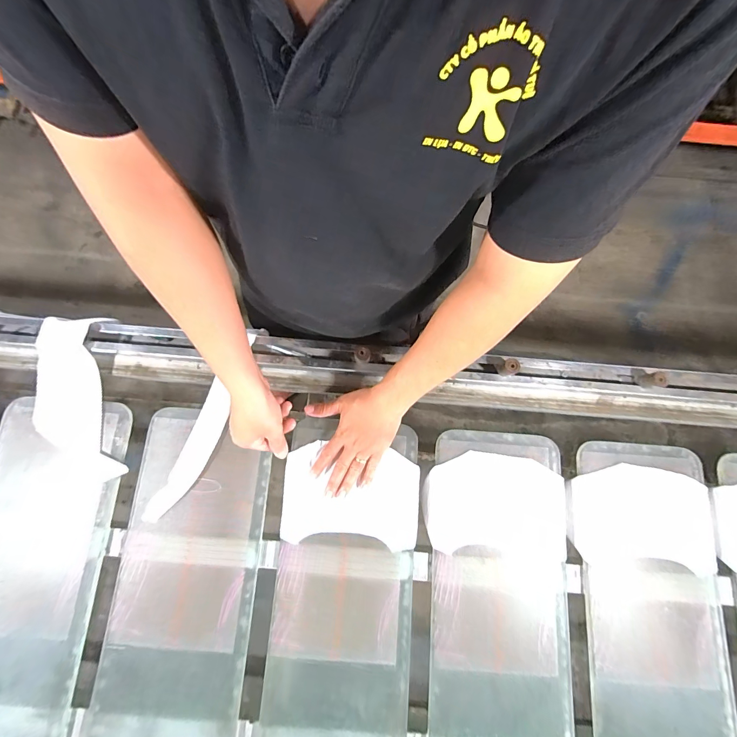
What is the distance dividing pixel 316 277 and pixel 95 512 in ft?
1.67

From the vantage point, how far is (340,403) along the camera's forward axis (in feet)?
1.74

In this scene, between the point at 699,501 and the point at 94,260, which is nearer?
the point at 699,501

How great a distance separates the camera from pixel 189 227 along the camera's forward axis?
1.078ft

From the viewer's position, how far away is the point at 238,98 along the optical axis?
0.627ft

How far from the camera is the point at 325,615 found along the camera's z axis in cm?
49.9

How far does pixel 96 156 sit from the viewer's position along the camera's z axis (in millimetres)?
251

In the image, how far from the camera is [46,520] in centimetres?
52.2

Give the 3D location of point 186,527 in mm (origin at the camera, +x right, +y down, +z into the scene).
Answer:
(-272, 237, 524)

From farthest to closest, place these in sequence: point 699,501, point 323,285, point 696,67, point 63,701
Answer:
point 699,501, point 63,701, point 323,285, point 696,67

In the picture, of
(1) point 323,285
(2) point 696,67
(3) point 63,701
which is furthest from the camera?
(3) point 63,701

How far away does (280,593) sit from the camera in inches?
19.95

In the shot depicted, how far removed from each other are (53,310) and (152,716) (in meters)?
1.50

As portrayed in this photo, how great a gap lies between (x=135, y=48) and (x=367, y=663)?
2.202 feet

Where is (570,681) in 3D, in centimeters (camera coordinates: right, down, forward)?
(28.6, 44.2, 49.8)

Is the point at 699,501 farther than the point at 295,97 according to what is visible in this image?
Yes

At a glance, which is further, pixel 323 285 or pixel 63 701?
pixel 63 701

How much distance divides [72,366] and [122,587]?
0.34 meters

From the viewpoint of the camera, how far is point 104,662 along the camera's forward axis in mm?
485

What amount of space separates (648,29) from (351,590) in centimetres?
61.3

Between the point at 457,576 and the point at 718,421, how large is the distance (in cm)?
52.4

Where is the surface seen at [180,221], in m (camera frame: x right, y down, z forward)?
(-0.174, -0.137, 0.319)

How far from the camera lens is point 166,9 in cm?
15.9
